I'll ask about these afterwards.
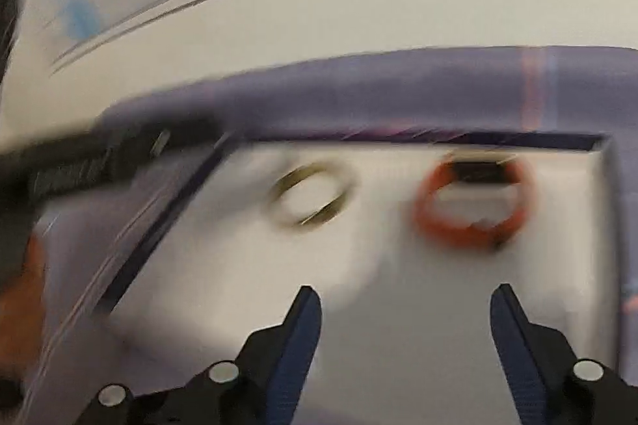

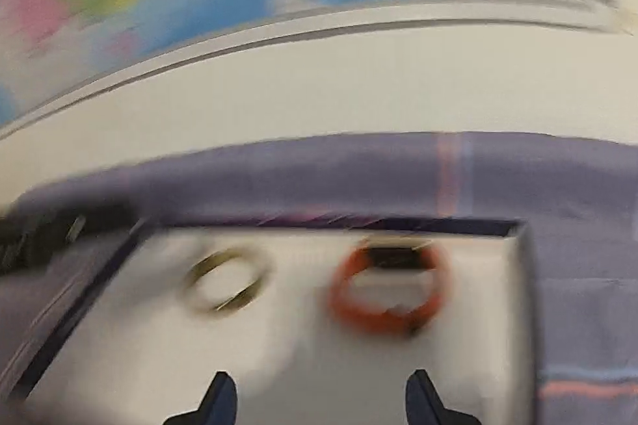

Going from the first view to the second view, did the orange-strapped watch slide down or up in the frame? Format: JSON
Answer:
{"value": "down"}
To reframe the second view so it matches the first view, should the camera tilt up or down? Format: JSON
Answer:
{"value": "down"}
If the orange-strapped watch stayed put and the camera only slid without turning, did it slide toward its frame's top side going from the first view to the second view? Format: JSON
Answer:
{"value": "yes"}
